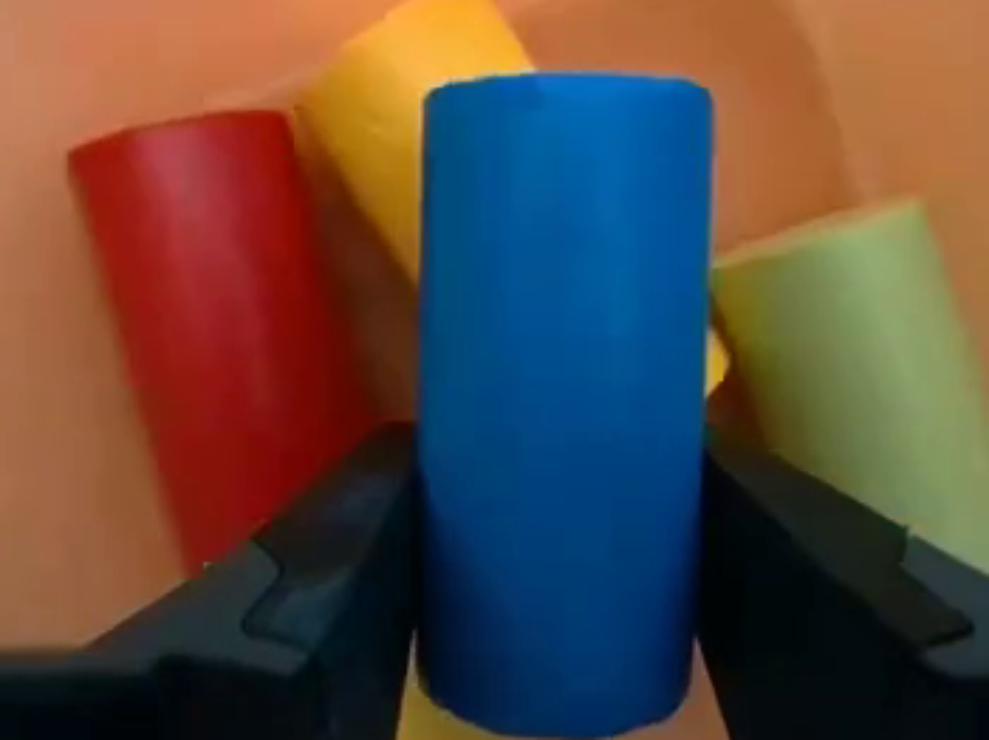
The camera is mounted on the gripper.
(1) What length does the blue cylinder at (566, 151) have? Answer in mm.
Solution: It's about 57 mm long.
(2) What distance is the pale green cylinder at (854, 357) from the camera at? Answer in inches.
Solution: I'd estimate 4.0 in.
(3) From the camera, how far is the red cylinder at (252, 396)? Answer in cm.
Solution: That's 11.6 cm.
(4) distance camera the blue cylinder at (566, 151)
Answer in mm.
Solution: The depth is 78 mm.
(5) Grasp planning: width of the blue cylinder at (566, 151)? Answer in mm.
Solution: Around 26 mm across.
